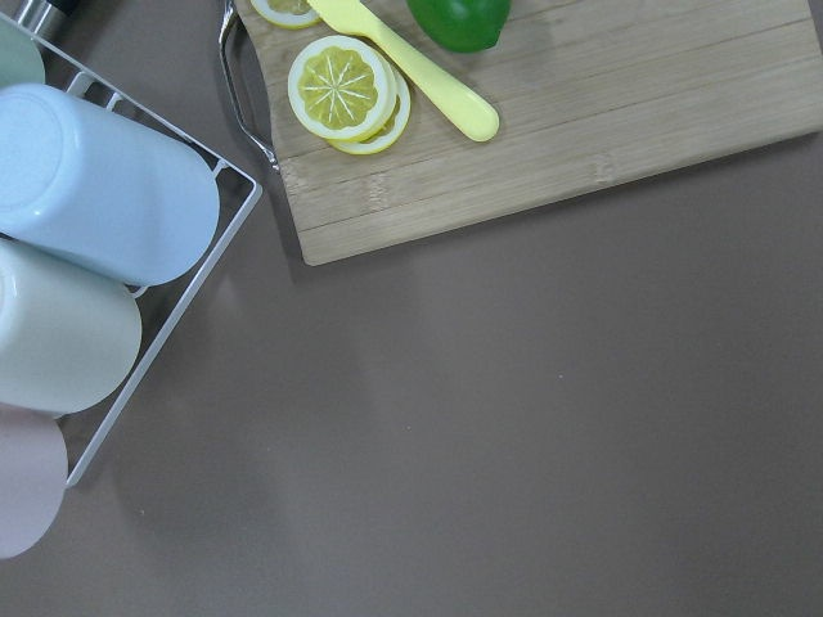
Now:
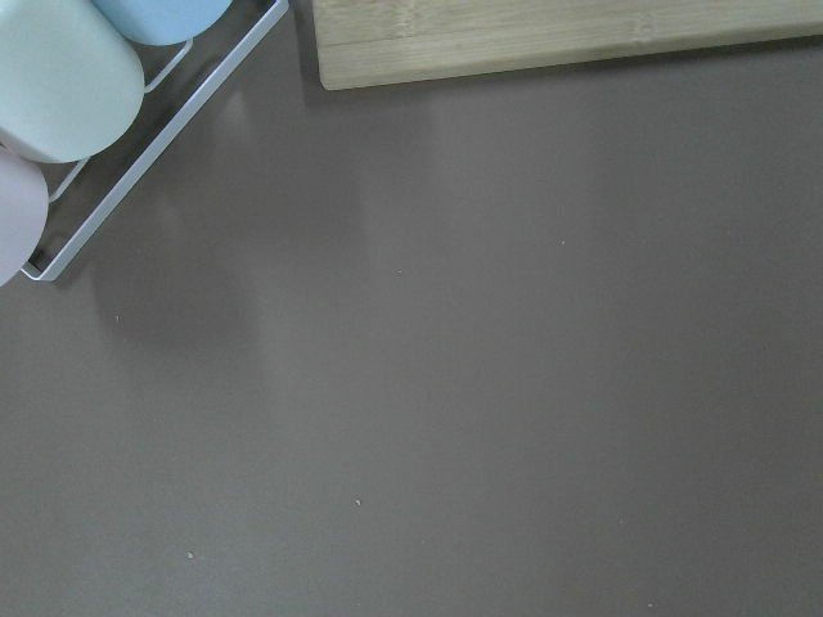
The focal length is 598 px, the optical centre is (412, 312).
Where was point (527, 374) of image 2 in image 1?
[545, 508]
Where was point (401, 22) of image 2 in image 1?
[373, 196]
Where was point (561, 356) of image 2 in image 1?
[574, 486]
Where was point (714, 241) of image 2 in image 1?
[704, 354]
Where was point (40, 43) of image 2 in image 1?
[42, 340]
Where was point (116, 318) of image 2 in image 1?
[141, 510]
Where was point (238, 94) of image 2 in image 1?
[227, 280]
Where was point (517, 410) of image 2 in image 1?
[540, 544]
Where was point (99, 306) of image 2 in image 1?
[123, 501]
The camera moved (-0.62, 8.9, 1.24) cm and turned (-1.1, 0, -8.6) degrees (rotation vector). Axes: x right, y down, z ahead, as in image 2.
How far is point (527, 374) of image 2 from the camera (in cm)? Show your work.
In image 1: (545, 508)
Lens distortion: small
Without the rotation = (545, 508) rotated by (1.1, 0, 8.6) degrees = (514, 513)
Disparity in y = 513 - 374 = 139 px
Pixels from centre = 513 - 312 = 201 px
Depth = (focal length * move down - pixels from centre * move ahead) / disparity = (598 * 8.9 - 201 * 1.24) / 139 = (5322.2 - 249.24) / 139 = 5072.96 / 139 = 36.5 cm
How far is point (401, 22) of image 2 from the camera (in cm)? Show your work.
In image 1: (373, 196)
Lens distortion: small
Without the rotation = (373, 196) rotated by (1.1, 0, 8.6) degrees = (392, 180)
Disparity in y = 180 - 22 = 158 px
Pixels from centre = 180 - 312 = -132 px
Depth = (focal length * move down - pixels from centre * move ahead) / disparity = (598 * 8.9 - (-132) * 1.24) / 158 = (5322.2 - (-163.68)) / 158 = 5485.88 / 158 = 34.7 cm
